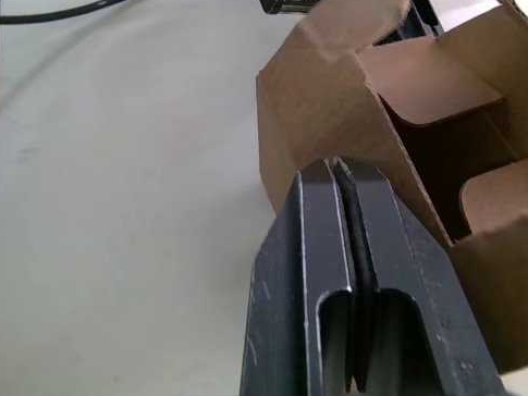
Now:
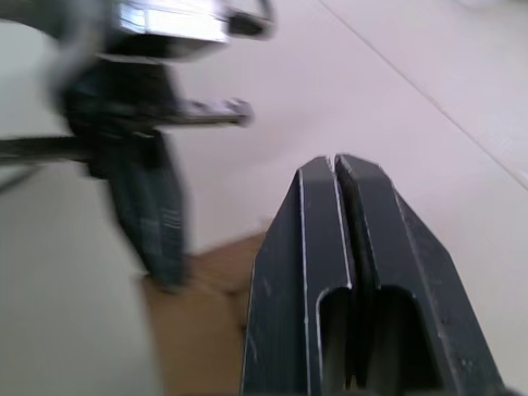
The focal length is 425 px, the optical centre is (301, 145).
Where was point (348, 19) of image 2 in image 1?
out of view
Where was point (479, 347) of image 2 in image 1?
on the gripper
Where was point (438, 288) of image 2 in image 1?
on the gripper
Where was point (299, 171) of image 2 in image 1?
on the gripper
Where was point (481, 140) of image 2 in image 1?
out of view
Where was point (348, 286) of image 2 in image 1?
on the gripper
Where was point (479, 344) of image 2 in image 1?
on the gripper
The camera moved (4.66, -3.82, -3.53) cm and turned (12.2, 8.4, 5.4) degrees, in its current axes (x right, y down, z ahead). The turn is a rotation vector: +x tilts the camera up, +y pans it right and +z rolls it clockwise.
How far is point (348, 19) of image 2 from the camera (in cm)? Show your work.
Same point in image 1: out of view, so can't triangulate
Depth by eye ≈ 47.8 cm
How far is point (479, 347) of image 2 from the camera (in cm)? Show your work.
Same point in image 1: it moves with the camera, so can't triangulate
Depth by eye ≈ 5.7 cm
